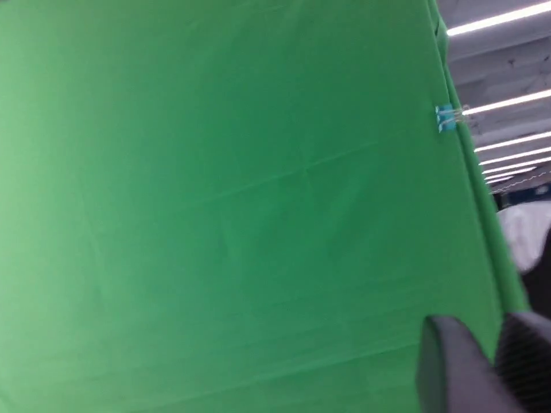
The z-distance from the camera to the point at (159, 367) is 70.1 cm.
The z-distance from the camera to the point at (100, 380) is 71.6 cm.
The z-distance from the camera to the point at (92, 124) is 68.8 cm.
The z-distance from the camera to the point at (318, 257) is 65.5 cm.
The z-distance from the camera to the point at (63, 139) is 69.7 cm.
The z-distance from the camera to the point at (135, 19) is 66.8 cm.
